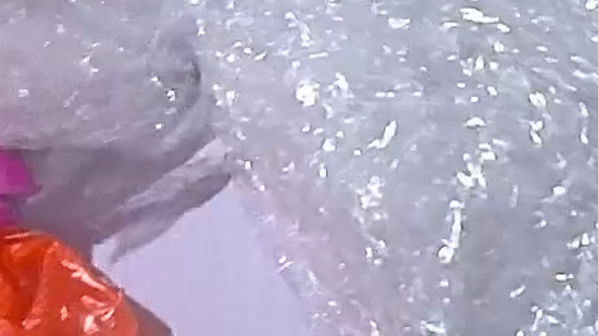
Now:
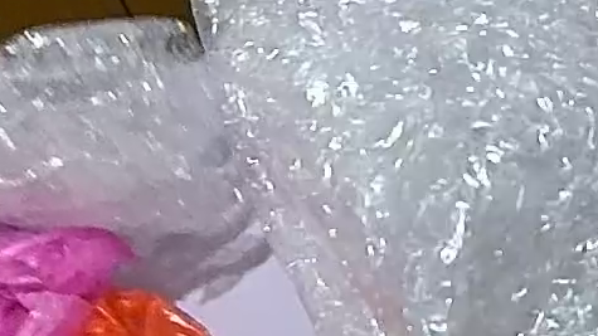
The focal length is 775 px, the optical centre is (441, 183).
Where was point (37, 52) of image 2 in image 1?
out of view
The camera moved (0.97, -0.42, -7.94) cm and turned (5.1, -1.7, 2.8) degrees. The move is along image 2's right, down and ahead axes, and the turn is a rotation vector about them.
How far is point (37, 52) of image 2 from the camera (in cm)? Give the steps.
In image 1: out of view, so can't triangulate
Depth ~ 26.3 cm
